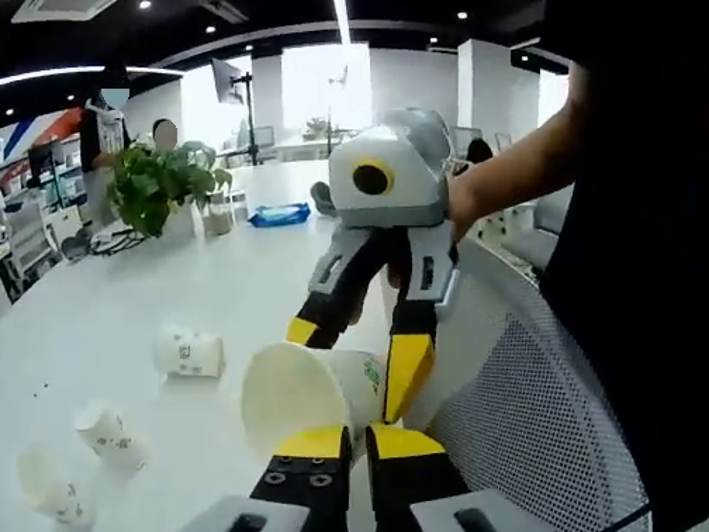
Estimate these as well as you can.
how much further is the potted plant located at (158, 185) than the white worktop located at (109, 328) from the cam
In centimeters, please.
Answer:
19.0
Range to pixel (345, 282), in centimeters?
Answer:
20.3
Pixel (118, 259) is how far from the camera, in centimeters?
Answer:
69.6
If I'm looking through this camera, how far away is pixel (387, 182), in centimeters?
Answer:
18.0
